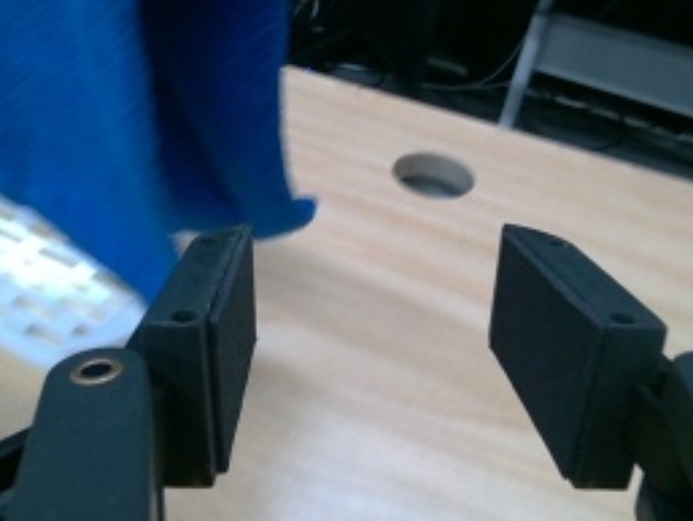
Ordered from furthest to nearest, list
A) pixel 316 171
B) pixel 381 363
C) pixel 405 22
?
pixel 405 22 > pixel 316 171 > pixel 381 363

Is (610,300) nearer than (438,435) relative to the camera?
Yes

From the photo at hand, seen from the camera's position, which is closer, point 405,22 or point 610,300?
point 610,300

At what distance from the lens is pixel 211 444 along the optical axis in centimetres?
7.8

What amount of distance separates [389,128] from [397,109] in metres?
0.03

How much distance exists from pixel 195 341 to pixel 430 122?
360mm

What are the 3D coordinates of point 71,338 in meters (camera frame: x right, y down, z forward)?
(-0.106, 0.030, 0.222)

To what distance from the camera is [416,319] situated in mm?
266

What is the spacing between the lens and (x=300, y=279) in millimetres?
277

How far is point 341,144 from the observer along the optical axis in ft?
1.23

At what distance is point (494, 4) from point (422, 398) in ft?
6.00

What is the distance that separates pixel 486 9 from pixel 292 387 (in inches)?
73.00

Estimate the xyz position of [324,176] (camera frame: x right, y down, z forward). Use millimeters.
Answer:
(-13, -49, 345)

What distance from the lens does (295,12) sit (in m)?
1.72

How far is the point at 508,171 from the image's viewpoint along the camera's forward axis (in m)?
0.37

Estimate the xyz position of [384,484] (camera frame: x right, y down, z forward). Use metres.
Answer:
(0.013, 0.078, 0.205)

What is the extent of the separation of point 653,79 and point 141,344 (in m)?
1.60

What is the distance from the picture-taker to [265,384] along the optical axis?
231 millimetres

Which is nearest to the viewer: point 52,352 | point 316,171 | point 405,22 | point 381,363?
point 52,352

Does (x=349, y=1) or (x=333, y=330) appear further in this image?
(x=349, y=1)

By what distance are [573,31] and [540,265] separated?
154.0cm

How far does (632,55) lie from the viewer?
55.15 inches

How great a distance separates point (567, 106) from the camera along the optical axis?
192.0cm
